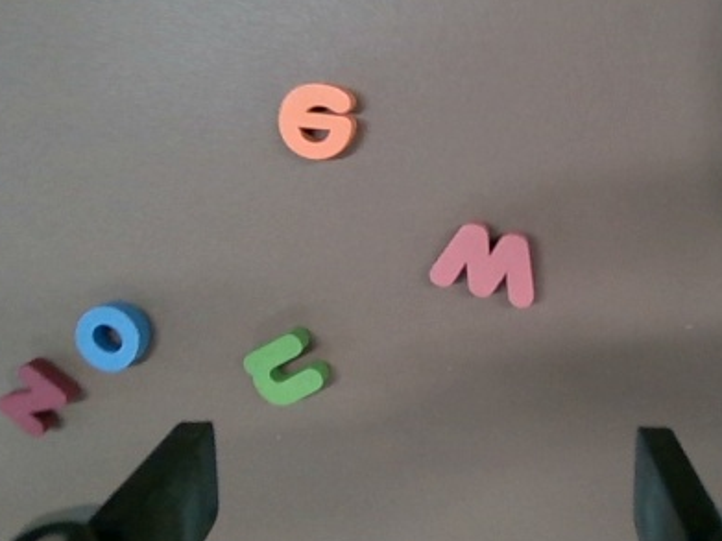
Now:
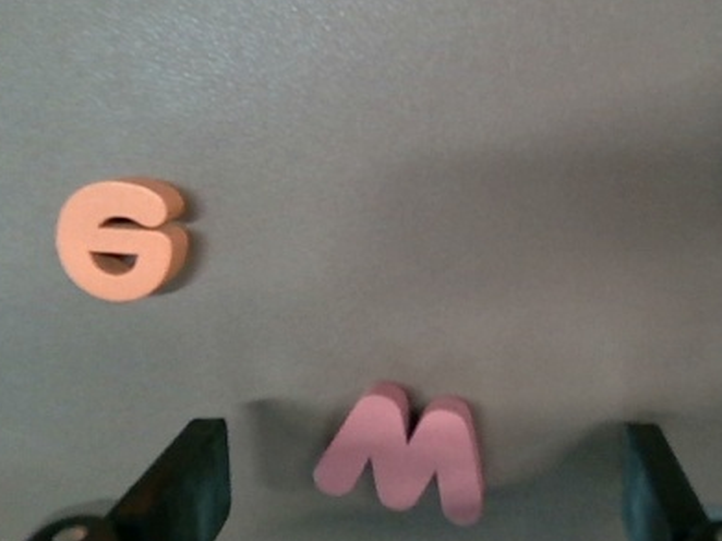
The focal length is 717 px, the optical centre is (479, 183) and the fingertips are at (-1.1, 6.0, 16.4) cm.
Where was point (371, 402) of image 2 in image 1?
[467, 228]
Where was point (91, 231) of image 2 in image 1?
[301, 114]
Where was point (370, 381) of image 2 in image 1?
[465, 219]
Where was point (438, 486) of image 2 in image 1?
[507, 285]
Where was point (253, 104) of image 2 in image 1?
[404, 40]
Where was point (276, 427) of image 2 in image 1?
[405, 249]
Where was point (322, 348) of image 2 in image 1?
[436, 199]
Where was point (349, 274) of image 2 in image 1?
[457, 152]
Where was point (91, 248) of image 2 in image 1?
[300, 124]
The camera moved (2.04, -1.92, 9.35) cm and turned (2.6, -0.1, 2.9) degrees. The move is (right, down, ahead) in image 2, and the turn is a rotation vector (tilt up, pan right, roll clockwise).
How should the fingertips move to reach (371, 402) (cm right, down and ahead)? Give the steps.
Same point in image 1: (467, 228)
Lens distortion: small
Without the rotation = (467, 228) rotated by (-2.6, 0.1, -2.9) degrees = (471, 261)
Disparity in y = 261 - 402 = -141 px
Pixels from centre = 261 - 183 = 78 px
Depth = (focal length × move down - pixels from centre × move ahead) / disparity = (717 × (-1.92) - 78 × 9.35) / (-141) = (-1376.64 - 729.3) / (-141) = -2105.94 / (-141) = 14.9 cm
Right of the camera = (x - centre x) × depth / focal length = (371 - 479) × 14.9 / 717 = -2.2 cm
Down from the camera = (y - centre y) × depth / focal length = (402 - 183) × 14.9 / 717 = 4.6 cm
Offset = (right, down, depth) - fingertips = (-2.2, 4.6, 14.9) - (-1.1, 6.0, 16.4) = (-1.1, -1.4, -1.5) cm
Would closing now pinch that exact spot? maybe
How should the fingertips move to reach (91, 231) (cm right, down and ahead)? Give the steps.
Same point in image 1: (301, 114)
Lens distortion: small
Without the rotation = (301, 114) rotated by (-2.6, 0.1, -2.9) degrees = (300, 156)
Disparity in x = 300 - 91 = 209 px
Pixels from centre = 300 - 479 = -179 px
Depth = (focal length × move right - pixels from centre × move ahead) / disparity = (717 × 2.04 - (-179) × 9.35) / 209 = (1462.68 - (-1673.65)) / 209 = 3136.33 / 209 = 15.0 cm
Right of the camera = (x - centre x) × depth / focal length = (91 - 479) × 15.0 / 717 = -8.1 cm
Down from the camera = (y - centre y) × depth / focal length = (231 - 183) × 15.0 / 717 = 1.0 cm
Offset = (right, down, depth) - fingertips = (-8.1, 1.0, 15.0) - (-1.1, 6.0, 16.4) = (-7.0, -5.0, -1.4) cm
Would closing now pinch that exact spot? no
